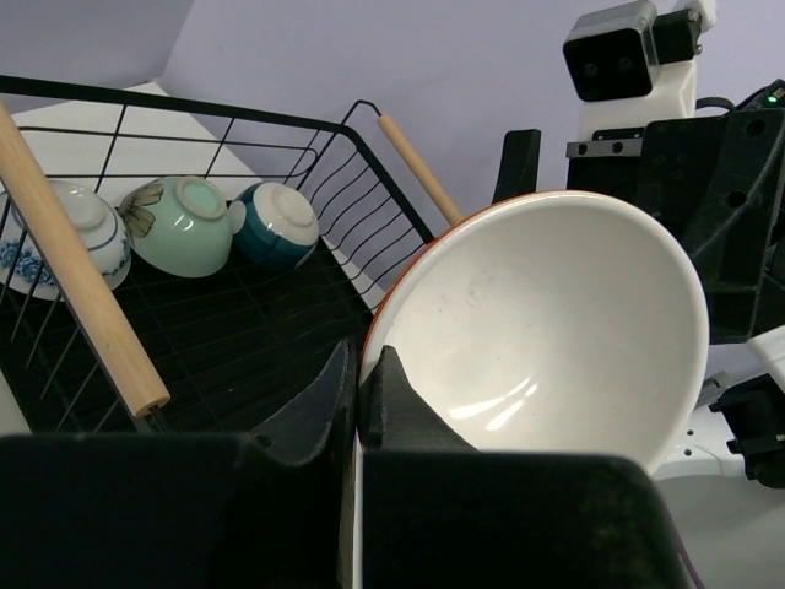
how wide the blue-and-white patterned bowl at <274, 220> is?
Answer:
about 107 mm
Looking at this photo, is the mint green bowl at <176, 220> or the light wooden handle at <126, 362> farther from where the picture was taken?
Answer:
the mint green bowl
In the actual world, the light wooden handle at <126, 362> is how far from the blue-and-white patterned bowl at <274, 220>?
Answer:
about 343 mm
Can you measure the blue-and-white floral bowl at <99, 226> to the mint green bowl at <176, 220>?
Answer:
about 76 mm
